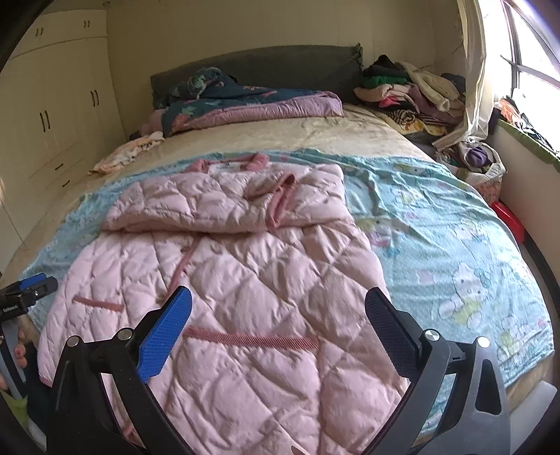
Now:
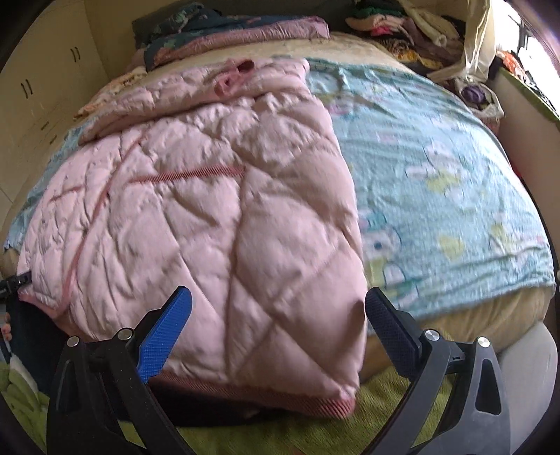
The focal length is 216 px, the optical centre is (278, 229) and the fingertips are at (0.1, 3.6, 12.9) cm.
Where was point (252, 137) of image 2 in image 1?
[322, 306]
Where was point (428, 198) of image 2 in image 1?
[455, 333]
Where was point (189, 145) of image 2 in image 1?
[254, 302]
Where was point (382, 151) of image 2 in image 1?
[422, 295]
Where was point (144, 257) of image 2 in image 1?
[240, 422]
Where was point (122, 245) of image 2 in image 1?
[207, 407]
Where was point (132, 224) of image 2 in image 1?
[213, 387]
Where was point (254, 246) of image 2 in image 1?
[340, 414]
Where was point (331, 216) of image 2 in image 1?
[390, 379]
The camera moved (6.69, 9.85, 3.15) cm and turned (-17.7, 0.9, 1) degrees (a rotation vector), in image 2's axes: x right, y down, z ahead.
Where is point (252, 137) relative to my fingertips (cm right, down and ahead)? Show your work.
Same point in image 1: (322, 306)
Lens distortion: too large to triangulate
Depth ≈ 19.3 cm
Right of the camera ≈ -2.5 cm
Down from the camera ≈ -8.9 cm
Offset = (right, down, depth) − fingertips = (-2.5, -8.9, 19.3) − (0.1, 3.6, 12.9) = (-2.6, -12.5, 6.4) cm
Between the fingers? no
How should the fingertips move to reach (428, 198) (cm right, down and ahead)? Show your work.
Same point in image 1: (455, 333)
Lens distortion: too large to triangulate
Depth ≈ 18.0 cm
Right of the camera ≈ 15.4 cm
Down from the camera ≈ -3.2 cm
Offset = (right, down, depth) − fingertips = (15.4, -3.2, 18.0) − (0.1, 3.6, 12.9) = (15.3, -6.8, 5.1) cm
Between the fingers? no
